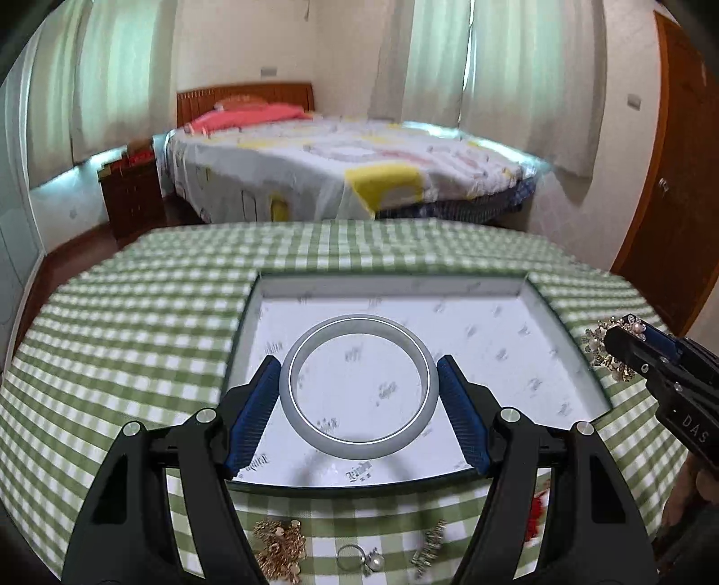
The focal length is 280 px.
I want to know how far the bed at (351, 171) is from the camera. Use cm. Number only.
50.5
Depth estimate for pixel (450, 470), please. Use cm. Number only.
16.2
Depth of the green checked tablecloth at (135, 315) from the viewer in cm? Number only.
25.6
Please determine whether pixel (345, 199) is closer to the camera than the white-lined tray at (494, 288).
No.
